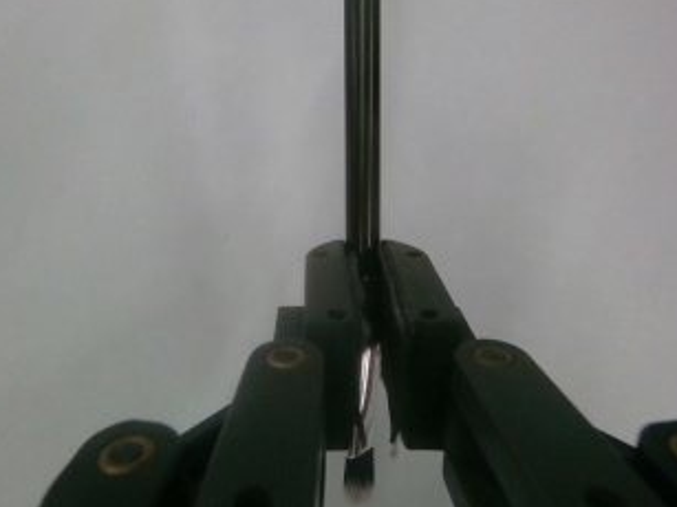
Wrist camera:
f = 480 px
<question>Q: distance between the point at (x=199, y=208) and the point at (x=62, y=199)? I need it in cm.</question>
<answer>Approximately 3.9 cm.</answer>
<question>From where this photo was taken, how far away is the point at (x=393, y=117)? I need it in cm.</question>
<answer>Approximately 16.5 cm.</answer>
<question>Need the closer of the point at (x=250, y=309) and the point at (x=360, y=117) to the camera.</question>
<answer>The point at (x=360, y=117).</answer>
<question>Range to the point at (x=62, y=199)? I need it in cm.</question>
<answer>Approximately 13.5 cm.</answer>
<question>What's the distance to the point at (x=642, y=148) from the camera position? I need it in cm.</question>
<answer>Approximately 18.5 cm.</answer>
